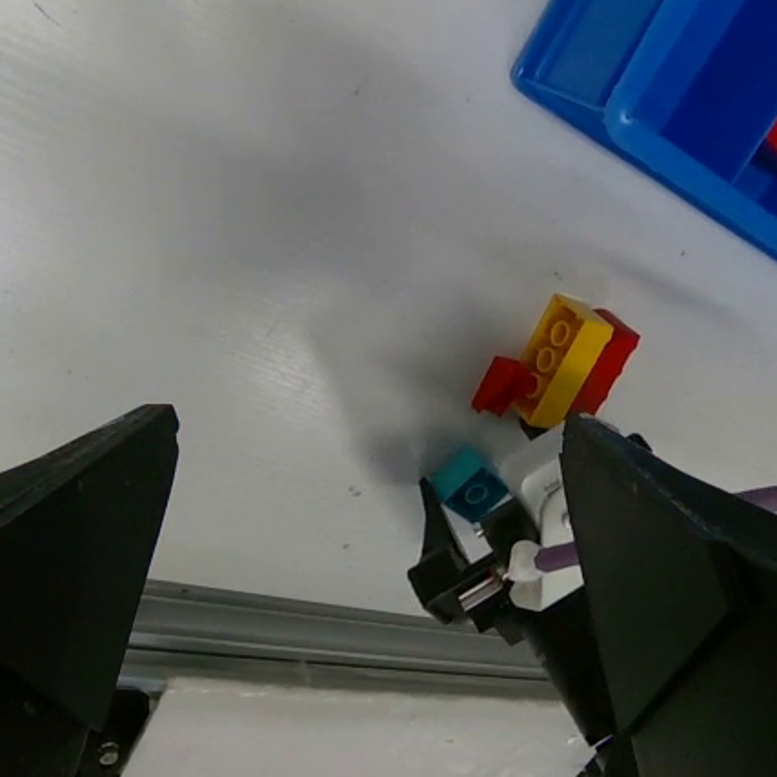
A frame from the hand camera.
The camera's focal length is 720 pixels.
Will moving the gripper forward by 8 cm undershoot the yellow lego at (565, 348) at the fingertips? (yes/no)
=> yes
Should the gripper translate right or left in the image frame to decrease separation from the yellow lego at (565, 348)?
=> right
